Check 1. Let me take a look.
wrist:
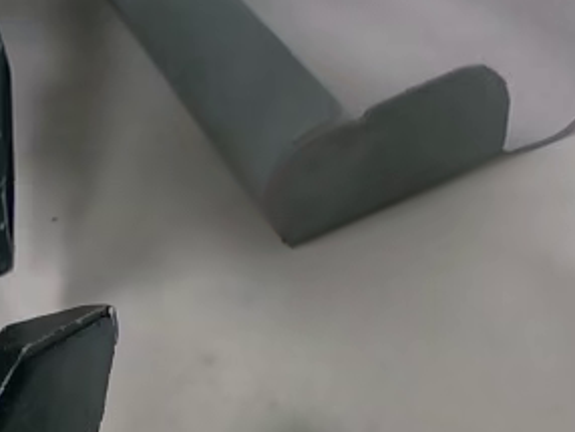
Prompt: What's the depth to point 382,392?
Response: 5.5 inches.

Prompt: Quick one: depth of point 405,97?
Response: 6.0 inches.

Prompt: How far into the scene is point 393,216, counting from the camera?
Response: 6.7 inches.

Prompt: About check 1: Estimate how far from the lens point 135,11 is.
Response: 7.5 inches.

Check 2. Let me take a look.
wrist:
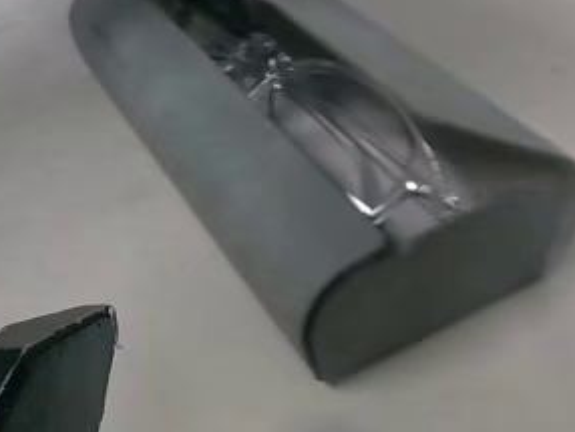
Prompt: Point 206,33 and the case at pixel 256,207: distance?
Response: 2.4 inches.

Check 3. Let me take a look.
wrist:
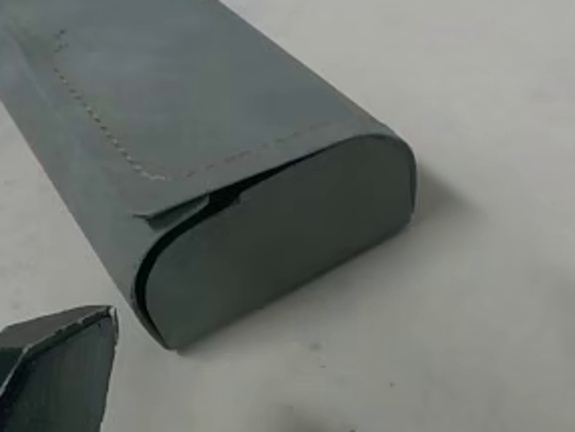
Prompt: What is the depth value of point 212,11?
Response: 6.7 inches.

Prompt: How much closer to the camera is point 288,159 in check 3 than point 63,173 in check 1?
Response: 2.3 inches.

